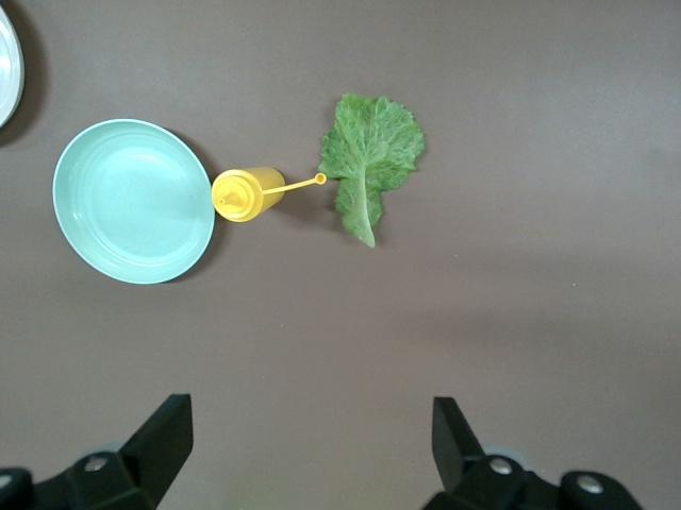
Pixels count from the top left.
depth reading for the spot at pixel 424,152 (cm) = 49.0
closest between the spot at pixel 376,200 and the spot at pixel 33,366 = spot at pixel 376,200
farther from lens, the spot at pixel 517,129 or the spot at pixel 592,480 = spot at pixel 517,129
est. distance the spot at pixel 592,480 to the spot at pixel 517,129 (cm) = 45.8
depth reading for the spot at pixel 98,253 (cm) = 51.6
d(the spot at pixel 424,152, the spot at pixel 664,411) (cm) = 48.5
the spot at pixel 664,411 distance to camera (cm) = 55.7
